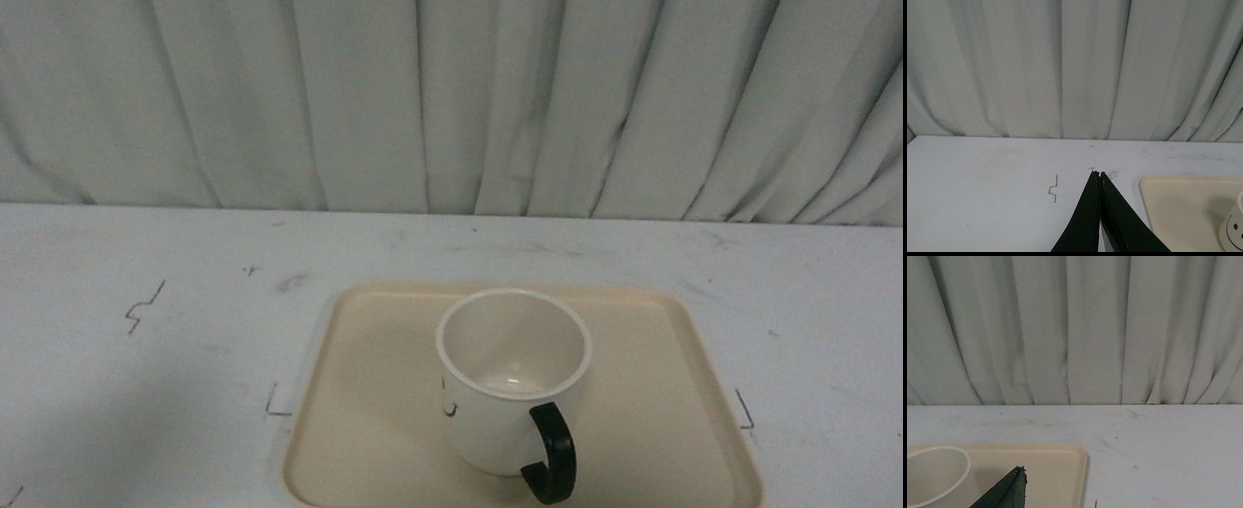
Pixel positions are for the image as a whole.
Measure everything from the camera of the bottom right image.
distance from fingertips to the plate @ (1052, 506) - 13.7 inches
